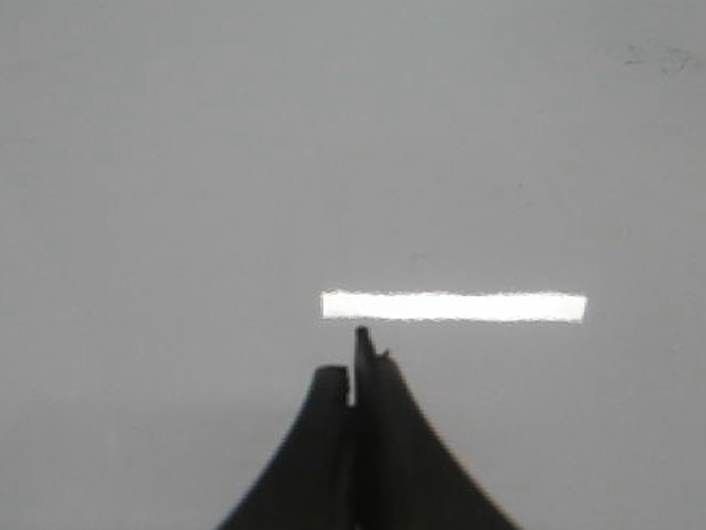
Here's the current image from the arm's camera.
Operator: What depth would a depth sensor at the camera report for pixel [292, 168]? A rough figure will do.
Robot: 35cm.
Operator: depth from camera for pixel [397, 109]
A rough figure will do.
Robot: 35cm.
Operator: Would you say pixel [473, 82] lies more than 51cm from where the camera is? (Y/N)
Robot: N.
